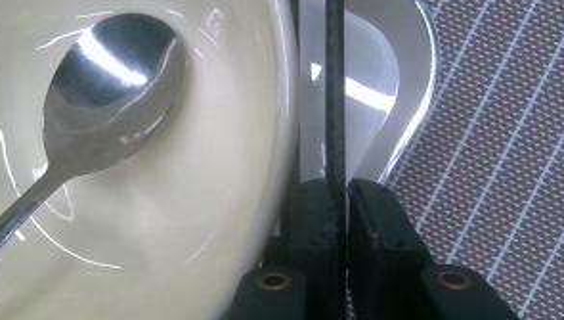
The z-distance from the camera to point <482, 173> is 12.7 cm.
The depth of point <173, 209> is 12.6 cm.
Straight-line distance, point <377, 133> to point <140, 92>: 7.1 cm.
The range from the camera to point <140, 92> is 11.7 cm.
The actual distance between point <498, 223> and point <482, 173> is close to 1.6 cm.
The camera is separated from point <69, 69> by 10.6 cm.
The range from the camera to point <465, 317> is 5.8 cm.
